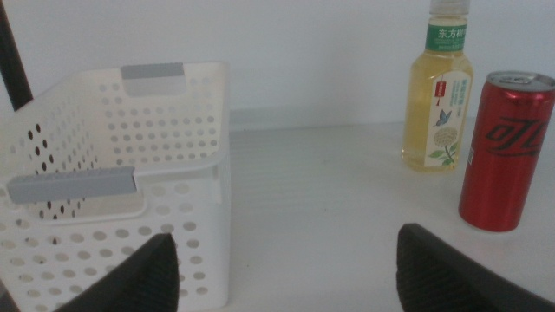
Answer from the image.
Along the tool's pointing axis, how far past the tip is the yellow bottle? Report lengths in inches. approx. 13.2 inches
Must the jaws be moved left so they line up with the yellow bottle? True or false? false
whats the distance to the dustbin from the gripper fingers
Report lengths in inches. approx. 15.7 inches
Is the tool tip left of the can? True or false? true
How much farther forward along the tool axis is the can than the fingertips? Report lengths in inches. approx. 8.4 inches
